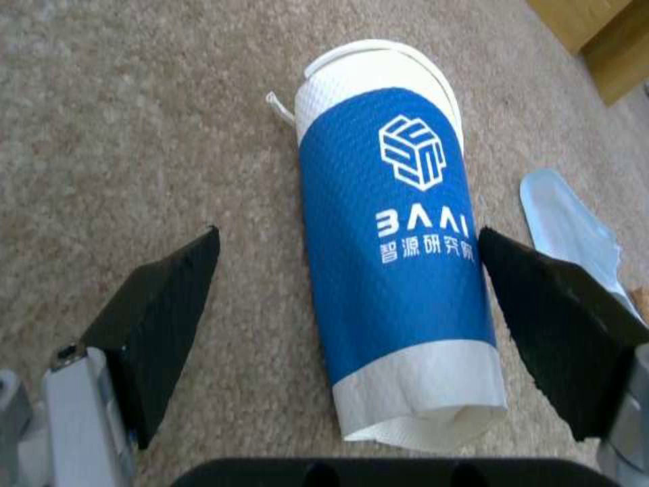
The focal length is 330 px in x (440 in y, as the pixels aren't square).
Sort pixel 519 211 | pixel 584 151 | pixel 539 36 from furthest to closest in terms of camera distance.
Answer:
pixel 539 36 → pixel 584 151 → pixel 519 211

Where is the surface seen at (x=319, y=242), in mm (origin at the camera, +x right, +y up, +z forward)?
(-2, 0, 139)

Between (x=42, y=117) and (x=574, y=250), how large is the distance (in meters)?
0.356

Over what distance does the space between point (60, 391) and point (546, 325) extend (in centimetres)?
12.1

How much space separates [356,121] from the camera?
5.40 inches

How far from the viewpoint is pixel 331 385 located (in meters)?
0.143

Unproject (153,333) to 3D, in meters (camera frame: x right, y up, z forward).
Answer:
(-0.042, -0.016, 0.079)

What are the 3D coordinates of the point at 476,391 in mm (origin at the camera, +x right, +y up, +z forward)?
(50, -36, 107)

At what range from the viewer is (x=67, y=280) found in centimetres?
10.7

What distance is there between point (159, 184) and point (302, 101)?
70 millimetres

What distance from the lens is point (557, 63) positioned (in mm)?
563

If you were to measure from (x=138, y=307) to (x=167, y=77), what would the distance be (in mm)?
106

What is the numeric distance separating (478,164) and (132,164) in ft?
0.870

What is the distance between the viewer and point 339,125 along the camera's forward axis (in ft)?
0.458

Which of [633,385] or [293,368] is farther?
[293,368]

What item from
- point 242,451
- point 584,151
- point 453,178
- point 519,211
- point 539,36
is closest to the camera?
point 242,451

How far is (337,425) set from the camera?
13.8 centimetres

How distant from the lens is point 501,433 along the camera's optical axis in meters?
0.185

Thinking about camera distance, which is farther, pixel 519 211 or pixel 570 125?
pixel 570 125

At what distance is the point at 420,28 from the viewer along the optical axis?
1.047 feet

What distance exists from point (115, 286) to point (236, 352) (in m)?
0.046

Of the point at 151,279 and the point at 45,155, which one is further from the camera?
the point at 45,155

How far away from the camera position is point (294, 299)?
0.148 meters
